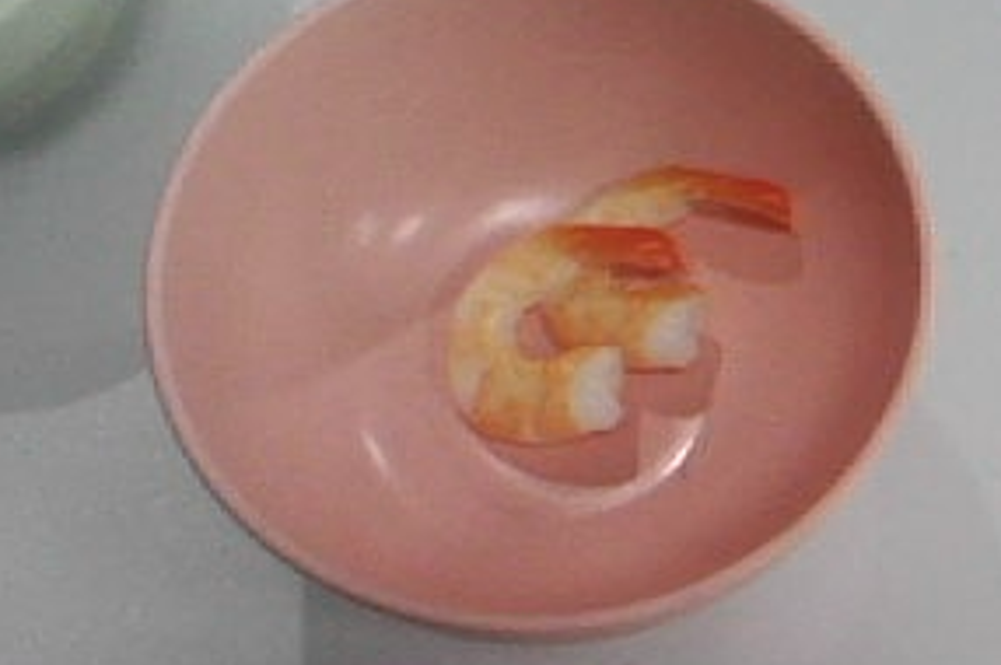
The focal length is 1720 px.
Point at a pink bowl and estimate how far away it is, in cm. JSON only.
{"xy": [428, 113], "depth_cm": 33.3}
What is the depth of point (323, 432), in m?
0.322
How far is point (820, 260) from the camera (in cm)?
32.9
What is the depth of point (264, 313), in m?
0.316
